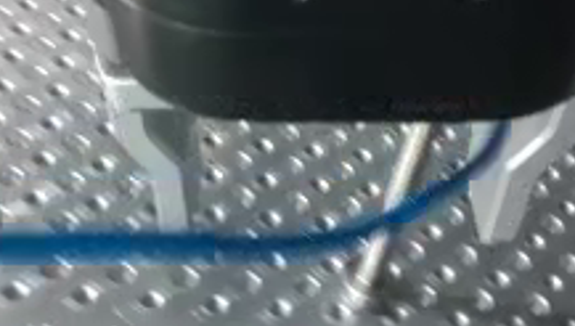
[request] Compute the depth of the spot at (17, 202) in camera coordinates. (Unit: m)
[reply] About 0.265 meters.
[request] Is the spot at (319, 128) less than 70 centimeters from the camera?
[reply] Yes.
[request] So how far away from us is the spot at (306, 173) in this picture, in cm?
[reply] About 30.5 centimeters.
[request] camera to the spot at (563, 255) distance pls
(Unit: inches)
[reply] About 11.7 inches.
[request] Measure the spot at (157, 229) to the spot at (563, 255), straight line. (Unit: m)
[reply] About 0.148 meters.
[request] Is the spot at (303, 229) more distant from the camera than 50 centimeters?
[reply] No.
